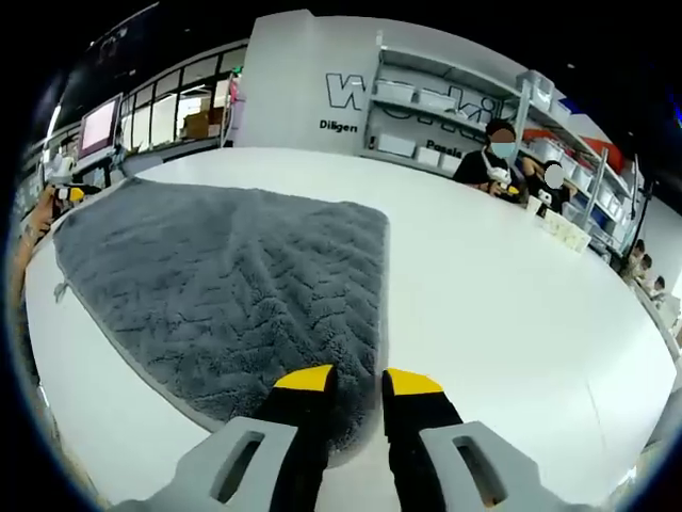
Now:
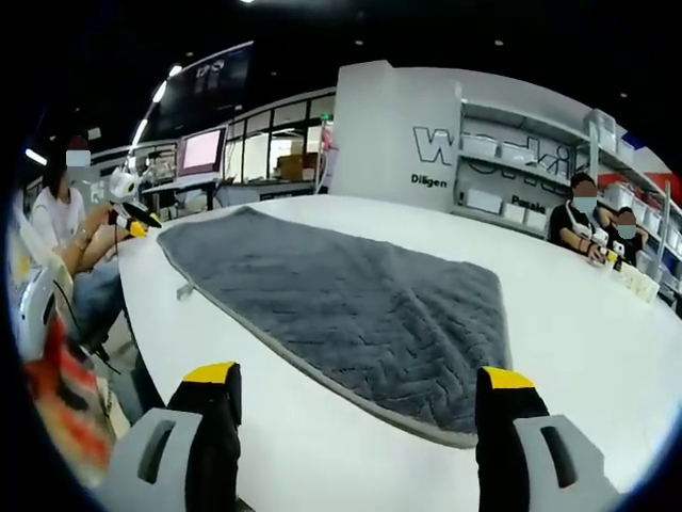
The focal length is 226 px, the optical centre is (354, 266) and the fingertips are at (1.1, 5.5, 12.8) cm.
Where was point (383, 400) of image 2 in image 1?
[190, 399]
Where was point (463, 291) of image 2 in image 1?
[330, 238]
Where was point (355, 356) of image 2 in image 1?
[168, 341]
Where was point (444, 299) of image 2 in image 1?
[300, 250]
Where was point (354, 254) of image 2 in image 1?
[213, 208]
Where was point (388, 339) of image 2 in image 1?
[209, 314]
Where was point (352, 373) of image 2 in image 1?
[163, 364]
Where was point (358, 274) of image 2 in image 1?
[206, 232]
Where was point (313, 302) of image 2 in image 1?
[148, 276]
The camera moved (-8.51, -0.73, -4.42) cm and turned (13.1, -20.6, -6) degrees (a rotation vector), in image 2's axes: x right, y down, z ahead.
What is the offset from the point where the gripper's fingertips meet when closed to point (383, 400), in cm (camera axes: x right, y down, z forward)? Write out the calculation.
Match in image 1: (190, 399)
Lens distortion: too large to triangulate
Estimated depth ≈ 13.7 cm
Right of the camera ≈ 2.0 cm
Down from the camera ≈ 9.3 cm
From the fingertips = (right, down, depth) − fingertips = (2.0, 9.3, 13.7) − (1.1, 5.5, 12.8) = (0.9, 3.8, 0.9) cm
Between the fingers? no
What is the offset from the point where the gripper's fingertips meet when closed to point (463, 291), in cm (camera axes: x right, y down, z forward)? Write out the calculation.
Match in image 1: (330, 238)
Lens distortion: too large to triangulate
Estimated depth ≈ 27.9 cm
Right of the camera ≈ 14.7 cm
Down from the camera ≈ 3.4 cm
From the fingertips = (right, down, depth) − fingertips = (14.7, 3.4, 27.9) − (1.1, 5.5, 12.8) = (13.6, -2.1, 15.1) cm
Between the fingers? no
